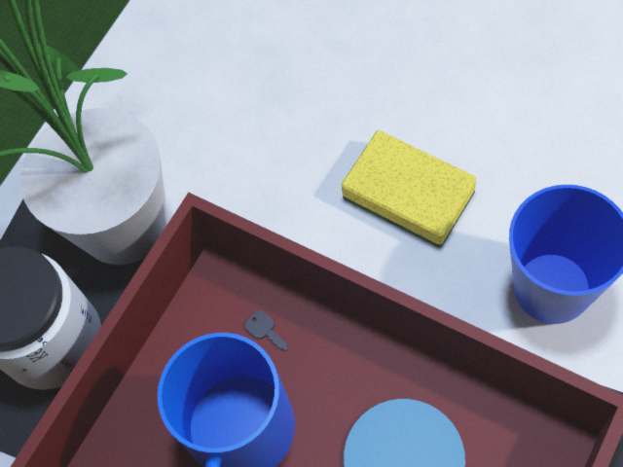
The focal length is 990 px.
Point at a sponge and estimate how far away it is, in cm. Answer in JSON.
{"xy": [409, 188], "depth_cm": 84.2}
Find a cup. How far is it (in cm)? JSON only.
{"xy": [565, 251], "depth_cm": 82.1}
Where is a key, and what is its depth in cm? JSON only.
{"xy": [264, 329], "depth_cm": 82.3}
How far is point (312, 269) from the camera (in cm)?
78.4
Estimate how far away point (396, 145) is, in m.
0.86
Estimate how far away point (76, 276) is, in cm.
86.5
